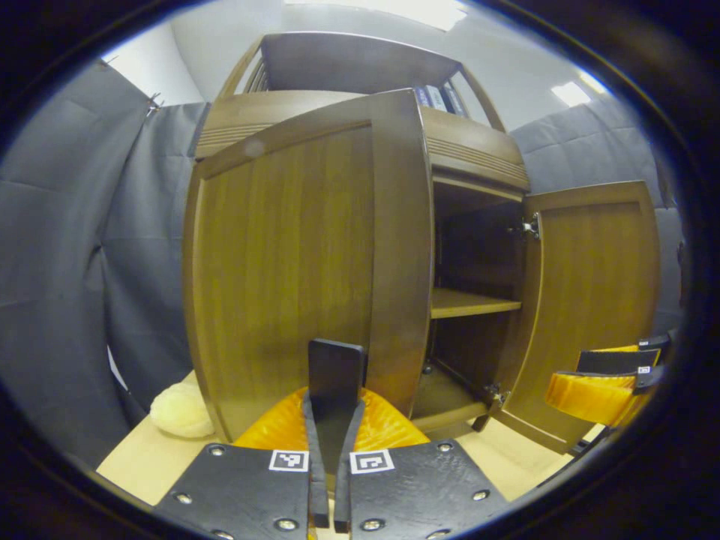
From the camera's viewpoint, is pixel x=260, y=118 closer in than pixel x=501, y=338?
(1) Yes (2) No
(1)

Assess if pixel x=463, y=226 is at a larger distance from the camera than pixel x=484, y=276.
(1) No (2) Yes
(2)

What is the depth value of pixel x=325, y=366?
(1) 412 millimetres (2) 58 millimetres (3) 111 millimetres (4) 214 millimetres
(3)

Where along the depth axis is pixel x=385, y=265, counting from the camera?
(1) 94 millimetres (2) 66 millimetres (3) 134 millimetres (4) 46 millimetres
(3)

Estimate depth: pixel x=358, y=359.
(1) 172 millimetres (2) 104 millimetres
(2)

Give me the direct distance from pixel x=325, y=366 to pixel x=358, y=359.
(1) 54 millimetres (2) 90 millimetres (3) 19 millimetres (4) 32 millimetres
(3)

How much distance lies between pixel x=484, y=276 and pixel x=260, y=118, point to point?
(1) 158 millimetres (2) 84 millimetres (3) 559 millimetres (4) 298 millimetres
(3)

